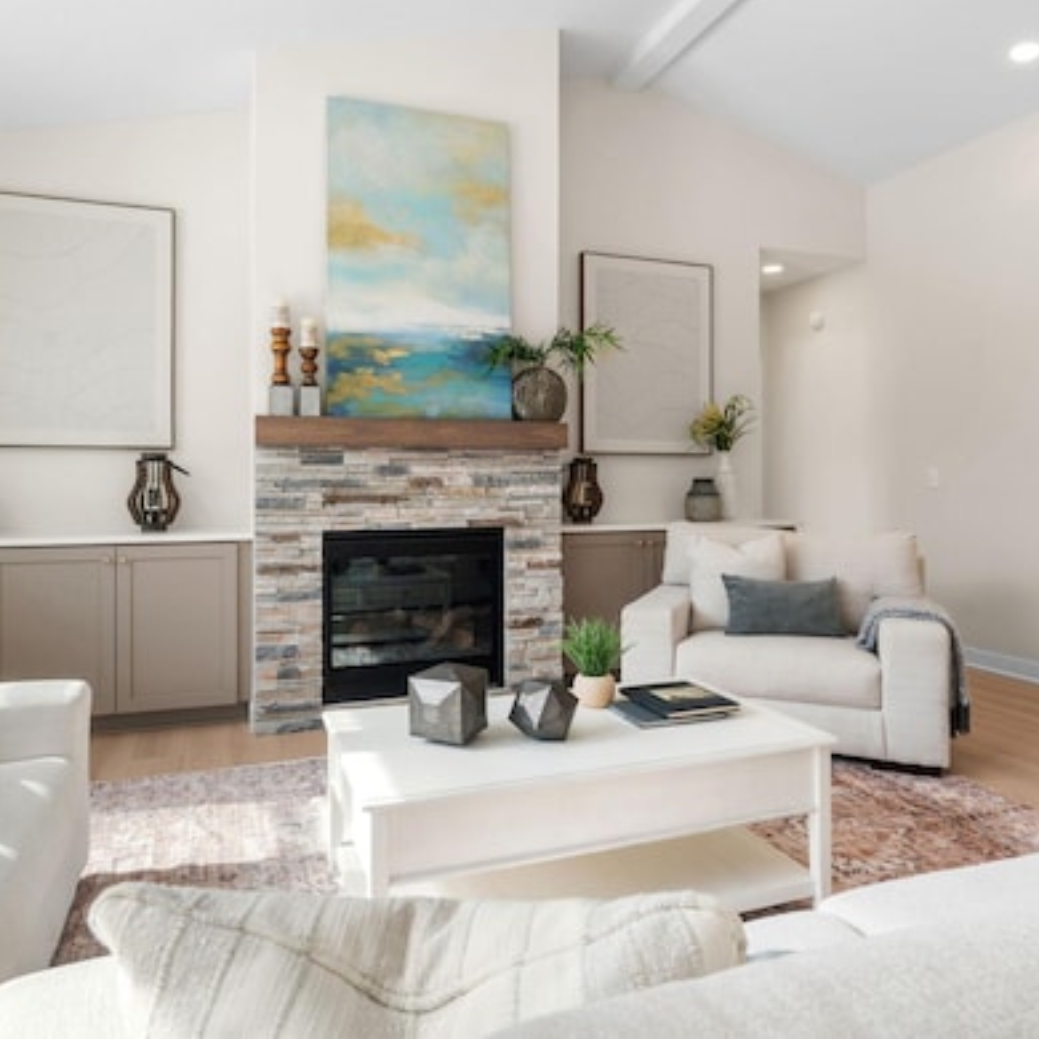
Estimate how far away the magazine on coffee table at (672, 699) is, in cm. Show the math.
Opposite edges: (618, 703), (740, 703)
Real size ≈ 33.4 cm
Apparent size = 740 - 618 = 122 px
Focal length ≈ 800 px
Depth = focal length · real size / apparent size = 800 · 33.4 / 122 = 219.0 cm
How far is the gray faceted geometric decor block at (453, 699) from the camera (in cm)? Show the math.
Opposite edges: (447, 662), (447, 745)
Real size ≈ 20.3 cm
Apparent size = 745 - 662 = 83 px
Depth = focal length · real size / apparent size = 800 · 20.3 / 83 = 195.7 cm
